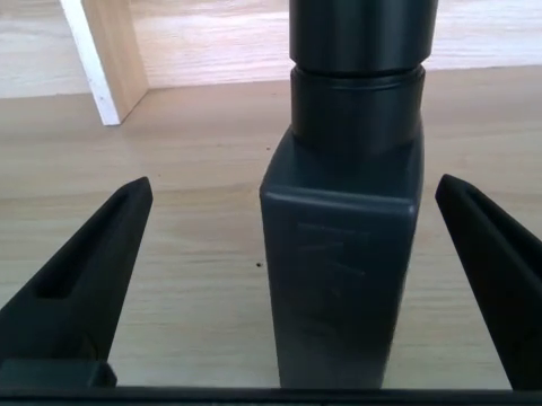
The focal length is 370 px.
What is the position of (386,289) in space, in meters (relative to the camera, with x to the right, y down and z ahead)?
(0.026, 0.020, 0.084)

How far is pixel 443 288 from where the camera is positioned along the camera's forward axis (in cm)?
17.8

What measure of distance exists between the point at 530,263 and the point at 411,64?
0.175 feet

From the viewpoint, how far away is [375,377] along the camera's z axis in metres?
0.107

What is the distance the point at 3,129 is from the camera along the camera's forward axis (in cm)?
38.0

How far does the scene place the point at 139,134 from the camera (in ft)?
1.128

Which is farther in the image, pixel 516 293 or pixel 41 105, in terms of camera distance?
pixel 41 105

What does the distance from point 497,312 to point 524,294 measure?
12mm

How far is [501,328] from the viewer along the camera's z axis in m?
0.087

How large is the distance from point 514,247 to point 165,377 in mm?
133

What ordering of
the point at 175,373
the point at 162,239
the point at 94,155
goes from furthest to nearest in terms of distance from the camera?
the point at 94,155 > the point at 162,239 > the point at 175,373

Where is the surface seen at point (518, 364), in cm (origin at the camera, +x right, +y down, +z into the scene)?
(5.5, 3.6, 8.1)

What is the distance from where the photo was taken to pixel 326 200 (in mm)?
75

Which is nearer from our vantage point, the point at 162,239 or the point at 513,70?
the point at 162,239

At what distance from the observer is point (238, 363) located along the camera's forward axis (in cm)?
15.1

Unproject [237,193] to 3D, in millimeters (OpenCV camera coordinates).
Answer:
(-22, -6, 246)

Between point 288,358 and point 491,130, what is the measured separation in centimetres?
27.6

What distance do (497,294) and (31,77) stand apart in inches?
20.58

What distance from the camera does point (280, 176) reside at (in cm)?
8.1

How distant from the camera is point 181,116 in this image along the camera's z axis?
0.372 m

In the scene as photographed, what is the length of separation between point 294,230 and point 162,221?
0.164 metres

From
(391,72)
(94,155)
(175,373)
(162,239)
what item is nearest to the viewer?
(391,72)

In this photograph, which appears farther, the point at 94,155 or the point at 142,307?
the point at 94,155
